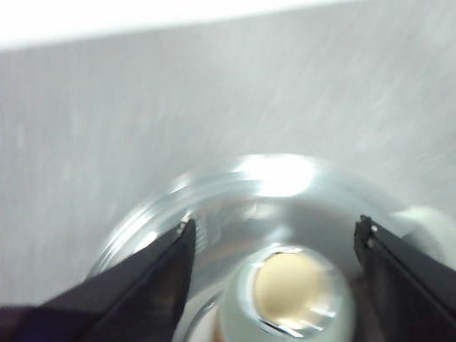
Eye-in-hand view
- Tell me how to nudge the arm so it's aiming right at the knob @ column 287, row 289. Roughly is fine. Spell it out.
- zero inches right, two inches down
